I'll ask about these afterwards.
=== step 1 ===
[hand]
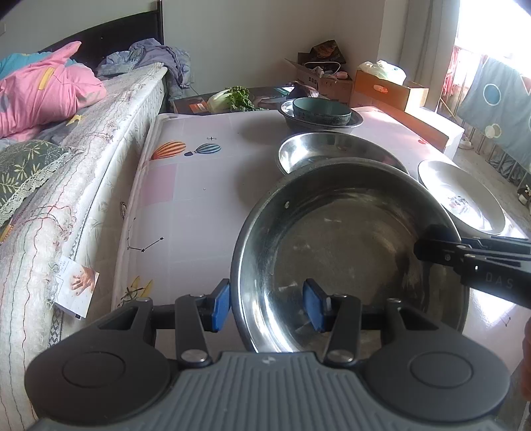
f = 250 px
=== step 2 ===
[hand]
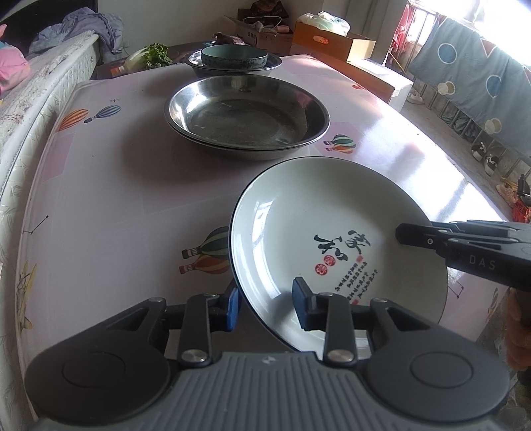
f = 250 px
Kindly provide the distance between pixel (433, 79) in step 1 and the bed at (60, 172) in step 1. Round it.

179 centimeters or so.

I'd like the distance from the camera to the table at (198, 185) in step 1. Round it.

Depth: 33 centimeters.

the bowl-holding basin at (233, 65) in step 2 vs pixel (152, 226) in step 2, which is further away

I'd go with the bowl-holding basin at (233, 65) in step 2.

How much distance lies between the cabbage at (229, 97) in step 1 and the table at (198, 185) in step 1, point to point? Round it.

Approximately 39 centimeters.

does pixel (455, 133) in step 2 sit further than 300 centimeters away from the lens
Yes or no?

no

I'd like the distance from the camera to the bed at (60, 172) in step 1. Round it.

Maybe 25 centimeters.

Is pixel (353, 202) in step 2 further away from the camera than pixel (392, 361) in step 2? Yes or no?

yes

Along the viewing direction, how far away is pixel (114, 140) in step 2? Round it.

Somewhere near 25 centimeters.

